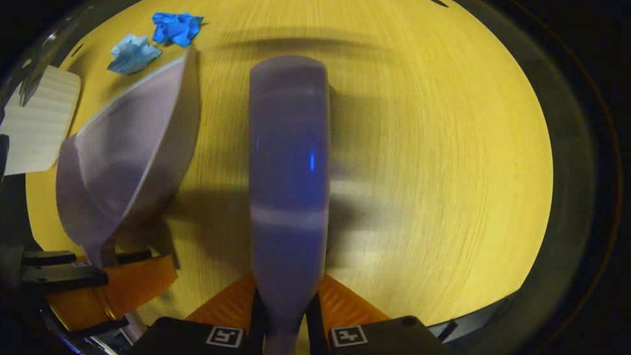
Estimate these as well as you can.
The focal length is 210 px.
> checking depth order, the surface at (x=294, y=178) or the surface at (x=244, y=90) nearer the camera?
The surface at (x=294, y=178).
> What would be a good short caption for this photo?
A gripper holds a greyish-purple tool over a wooden tabletop with a scoop and crumpled scraps nearby.
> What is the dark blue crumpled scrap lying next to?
It is lying next to a light blue crumpled scrap.
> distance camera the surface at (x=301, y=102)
8.4 centimetres.
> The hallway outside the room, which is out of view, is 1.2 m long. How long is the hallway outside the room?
1.2 m
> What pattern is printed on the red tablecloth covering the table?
There's no red tablecloth; the yellowish wood surface is bare.
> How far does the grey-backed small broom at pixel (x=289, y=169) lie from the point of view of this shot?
8.4 centimetres.
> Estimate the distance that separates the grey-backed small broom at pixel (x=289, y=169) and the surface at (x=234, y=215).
8.4 centimetres.
